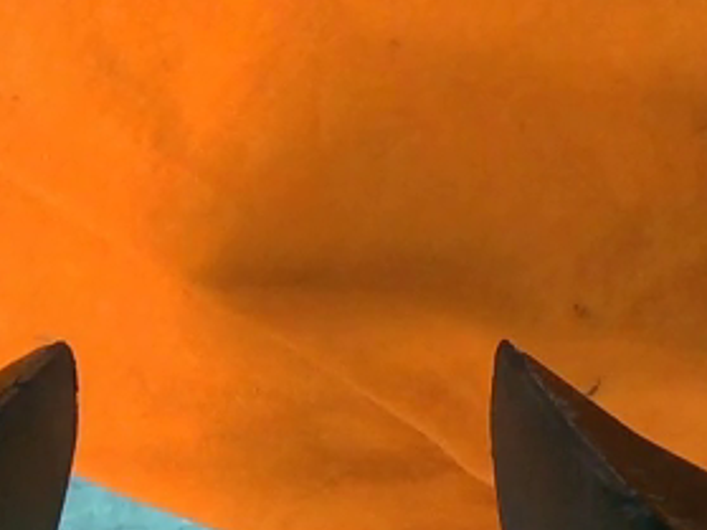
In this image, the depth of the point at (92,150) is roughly 16.9 centimeters.
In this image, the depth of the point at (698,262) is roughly 16.0 centimeters.
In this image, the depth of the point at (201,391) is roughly 18.6 centimeters.
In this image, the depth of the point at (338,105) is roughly 15.7 centimeters.
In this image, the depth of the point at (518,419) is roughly 12.9 centimeters.
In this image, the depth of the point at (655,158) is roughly 15.4 centimeters.
